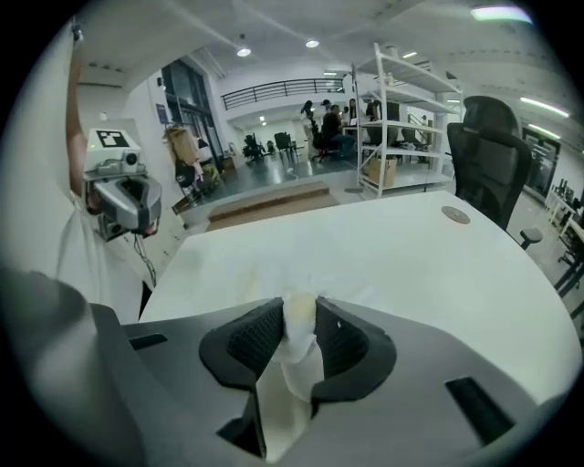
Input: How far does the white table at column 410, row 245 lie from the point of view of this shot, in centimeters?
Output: Approximately 14 centimeters.
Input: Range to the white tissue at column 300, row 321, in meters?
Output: Estimated at 0.10 meters.
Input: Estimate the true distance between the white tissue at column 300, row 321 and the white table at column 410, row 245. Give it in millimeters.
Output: My estimate is 147 millimeters.
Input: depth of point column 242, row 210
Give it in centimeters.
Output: Close to 191 centimeters.
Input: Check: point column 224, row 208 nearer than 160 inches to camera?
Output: Yes.
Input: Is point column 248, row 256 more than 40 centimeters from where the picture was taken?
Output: No.
